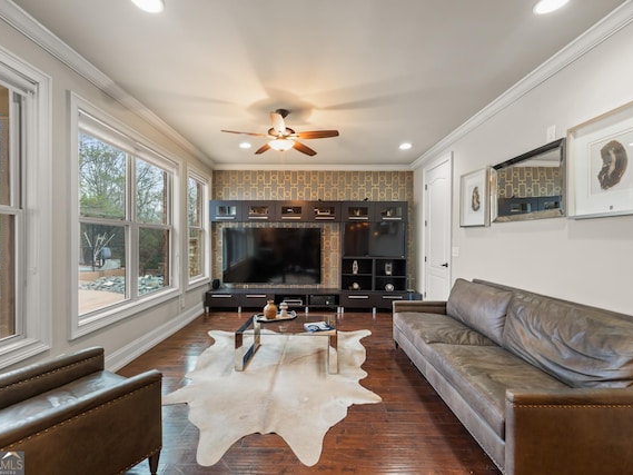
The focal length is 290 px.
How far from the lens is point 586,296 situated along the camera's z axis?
2.08 meters

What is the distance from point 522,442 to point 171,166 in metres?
4.43

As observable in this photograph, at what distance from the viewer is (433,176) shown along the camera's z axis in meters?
4.69

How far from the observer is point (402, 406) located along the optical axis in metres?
2.26

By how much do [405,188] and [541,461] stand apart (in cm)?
471

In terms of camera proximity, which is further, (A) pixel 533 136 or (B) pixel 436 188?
(B) pixel 436 188

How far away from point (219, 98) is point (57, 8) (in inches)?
50.6

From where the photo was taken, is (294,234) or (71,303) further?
(294,234)

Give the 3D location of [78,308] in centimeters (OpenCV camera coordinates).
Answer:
(-202, 60, 239)

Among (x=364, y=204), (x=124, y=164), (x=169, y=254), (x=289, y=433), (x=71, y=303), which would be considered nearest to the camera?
(x=289, y=433)

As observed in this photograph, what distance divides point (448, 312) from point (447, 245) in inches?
46.8

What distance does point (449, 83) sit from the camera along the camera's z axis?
2.64 meters

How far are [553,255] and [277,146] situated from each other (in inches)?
110

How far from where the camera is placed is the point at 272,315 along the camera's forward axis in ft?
10.8

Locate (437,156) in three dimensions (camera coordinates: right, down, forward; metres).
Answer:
(1.87, -1.26, 4.52)

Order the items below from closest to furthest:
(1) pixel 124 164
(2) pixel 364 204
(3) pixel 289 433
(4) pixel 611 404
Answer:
(4) pixel 611 404
(3) pixel 289 433
(1) pixel 124 164
(2) pixel 364 204

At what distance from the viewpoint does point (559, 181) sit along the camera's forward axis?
7.50ft

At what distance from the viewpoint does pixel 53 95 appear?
211cm

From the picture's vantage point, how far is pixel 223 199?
5.47 metres

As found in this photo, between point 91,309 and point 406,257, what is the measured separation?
4.51m

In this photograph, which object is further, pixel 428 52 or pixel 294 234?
pixel 294 234

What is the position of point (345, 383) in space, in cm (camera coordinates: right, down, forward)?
(25, 129, 257)

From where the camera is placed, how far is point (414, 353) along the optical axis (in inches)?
107
